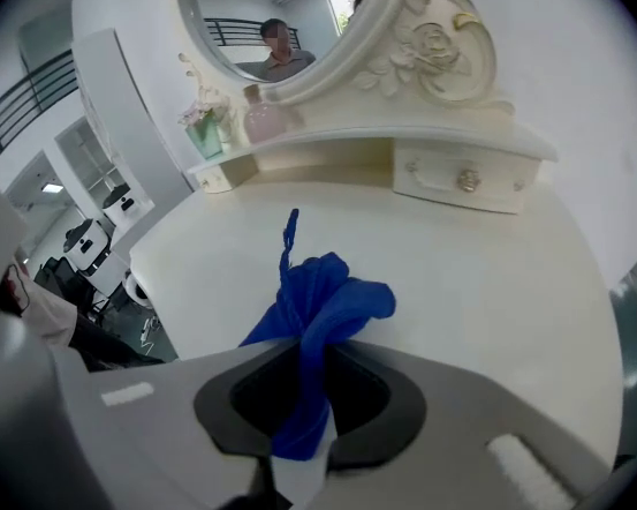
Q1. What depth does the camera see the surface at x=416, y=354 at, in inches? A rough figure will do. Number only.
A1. 4

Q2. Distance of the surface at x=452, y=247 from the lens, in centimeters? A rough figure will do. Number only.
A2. 15

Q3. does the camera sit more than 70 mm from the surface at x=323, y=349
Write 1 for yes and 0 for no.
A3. 1

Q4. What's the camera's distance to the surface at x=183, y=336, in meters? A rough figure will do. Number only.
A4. 0.15

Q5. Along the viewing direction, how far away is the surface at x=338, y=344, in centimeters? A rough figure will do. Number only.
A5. 10

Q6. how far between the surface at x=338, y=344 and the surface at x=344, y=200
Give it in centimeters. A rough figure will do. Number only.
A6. 19

